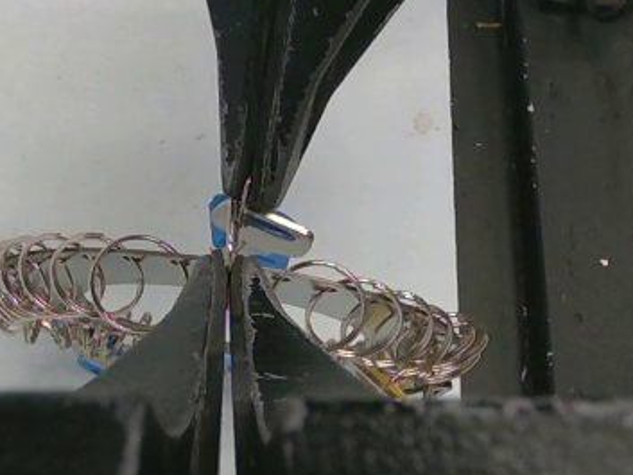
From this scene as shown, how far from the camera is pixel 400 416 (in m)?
0.036

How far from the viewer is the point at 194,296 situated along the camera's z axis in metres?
0.117

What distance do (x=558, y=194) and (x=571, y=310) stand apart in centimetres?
6.2

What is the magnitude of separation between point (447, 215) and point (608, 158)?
3.72 inches

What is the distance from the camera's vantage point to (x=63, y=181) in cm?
35.4

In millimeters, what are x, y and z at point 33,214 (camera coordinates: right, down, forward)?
(-146, -12, 346)

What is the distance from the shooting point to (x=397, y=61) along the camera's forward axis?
401mm

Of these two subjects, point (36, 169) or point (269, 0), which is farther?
point (36, 169)

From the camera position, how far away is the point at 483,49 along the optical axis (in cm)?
42.2

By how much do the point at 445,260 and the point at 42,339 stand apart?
203 millimetres

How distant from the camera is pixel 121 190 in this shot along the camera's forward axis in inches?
14.01

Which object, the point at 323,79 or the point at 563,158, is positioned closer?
the point at 323,79

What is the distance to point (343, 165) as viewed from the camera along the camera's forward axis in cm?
37.6

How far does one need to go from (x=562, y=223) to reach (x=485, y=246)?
41mm

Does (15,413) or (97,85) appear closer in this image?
(15,413)

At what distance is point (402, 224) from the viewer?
0.369 metres

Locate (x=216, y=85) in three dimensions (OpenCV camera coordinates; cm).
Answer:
(-5.6, -8.5, 38.3)
